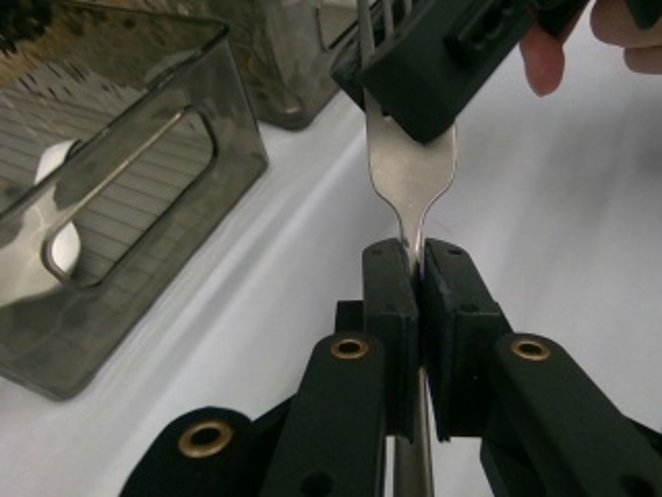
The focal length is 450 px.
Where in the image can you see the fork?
(408, 177)

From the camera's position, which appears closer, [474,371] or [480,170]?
[474,371]

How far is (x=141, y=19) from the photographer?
0.223 metres

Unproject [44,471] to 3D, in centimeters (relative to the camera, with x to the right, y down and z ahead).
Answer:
(-10.3, 8.0, 17.1)

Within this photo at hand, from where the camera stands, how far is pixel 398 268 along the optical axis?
0.308ft

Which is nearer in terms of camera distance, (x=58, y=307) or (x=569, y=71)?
(x=58, y=307)

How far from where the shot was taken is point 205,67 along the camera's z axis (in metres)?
0.188

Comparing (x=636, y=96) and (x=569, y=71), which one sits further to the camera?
(x=569, y=71)

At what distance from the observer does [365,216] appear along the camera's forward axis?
223 millimetres

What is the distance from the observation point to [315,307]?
0.195 metres

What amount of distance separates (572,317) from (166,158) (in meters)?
0.228

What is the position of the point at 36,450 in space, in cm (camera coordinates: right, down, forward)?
(-10.9, 7.5, 17.6)

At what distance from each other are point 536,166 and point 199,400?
0.639 feet

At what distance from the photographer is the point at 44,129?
0.306 metres

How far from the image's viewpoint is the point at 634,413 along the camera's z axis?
0.487 ft

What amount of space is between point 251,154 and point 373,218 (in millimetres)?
71

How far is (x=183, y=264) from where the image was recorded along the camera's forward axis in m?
0.216

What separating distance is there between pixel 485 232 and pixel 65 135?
264mm
